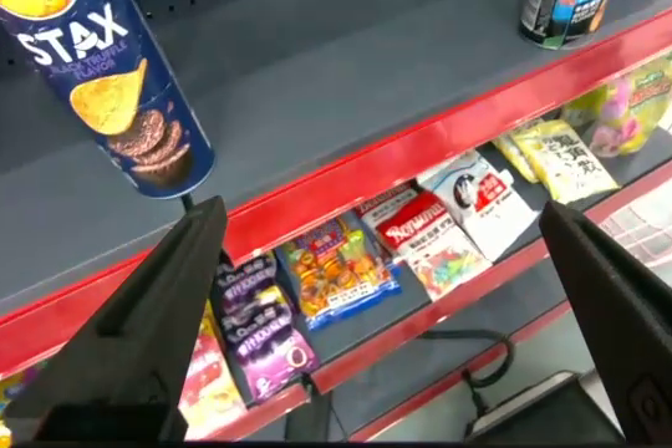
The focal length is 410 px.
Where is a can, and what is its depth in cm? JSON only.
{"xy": [86, 37], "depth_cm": 20.3}
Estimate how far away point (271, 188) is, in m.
0.297
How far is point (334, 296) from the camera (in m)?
0.655
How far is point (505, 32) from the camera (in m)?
0.380
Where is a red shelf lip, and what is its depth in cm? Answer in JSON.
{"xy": [365, 355], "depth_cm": 65.4}
